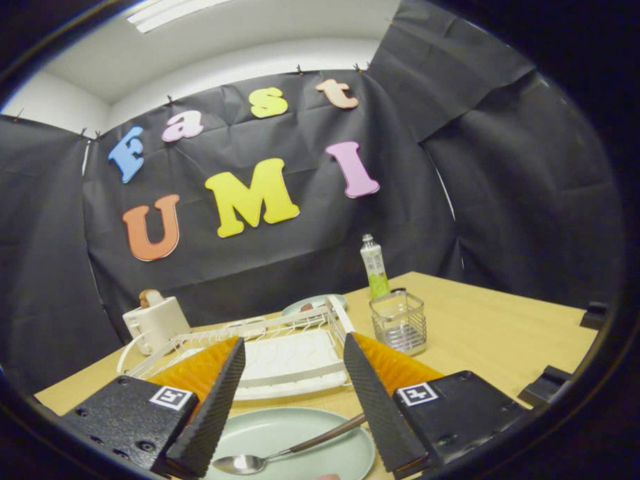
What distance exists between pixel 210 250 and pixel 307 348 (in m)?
0.632

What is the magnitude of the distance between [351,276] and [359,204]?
1.103 feet

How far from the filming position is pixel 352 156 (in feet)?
3.050

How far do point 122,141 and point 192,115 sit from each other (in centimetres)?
44.5

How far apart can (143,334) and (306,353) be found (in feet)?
1.398

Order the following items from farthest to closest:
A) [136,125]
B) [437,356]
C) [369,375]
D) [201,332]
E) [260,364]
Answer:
1. [136,125]
2. [201,332]
3. [260,364]
4. [437,356]
5. [369,375]

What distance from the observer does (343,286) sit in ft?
2.866

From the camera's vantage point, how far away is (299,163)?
2.989 ft

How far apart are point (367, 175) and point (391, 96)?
648 mm

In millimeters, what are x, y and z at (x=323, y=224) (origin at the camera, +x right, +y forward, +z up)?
(14, 882, 71)

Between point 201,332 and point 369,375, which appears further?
point 201,332

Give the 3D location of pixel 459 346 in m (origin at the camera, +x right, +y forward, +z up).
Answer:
(0.226, 0.261, -0.184)

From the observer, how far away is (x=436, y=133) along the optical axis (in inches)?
32.84

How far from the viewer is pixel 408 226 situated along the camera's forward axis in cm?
92.2

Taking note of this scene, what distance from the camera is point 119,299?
686mm

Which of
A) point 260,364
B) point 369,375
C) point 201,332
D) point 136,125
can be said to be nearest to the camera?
point 369,375

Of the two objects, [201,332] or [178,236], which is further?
[178,236]

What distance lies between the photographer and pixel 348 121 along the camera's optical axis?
95.9 centimetres

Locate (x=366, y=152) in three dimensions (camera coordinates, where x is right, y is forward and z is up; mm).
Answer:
(218, 936, 450)

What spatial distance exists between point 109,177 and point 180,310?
35.21 inches

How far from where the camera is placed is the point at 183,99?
809mm

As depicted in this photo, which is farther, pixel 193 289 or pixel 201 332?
pixel 193 289

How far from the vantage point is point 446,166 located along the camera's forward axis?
87.6 centimetres
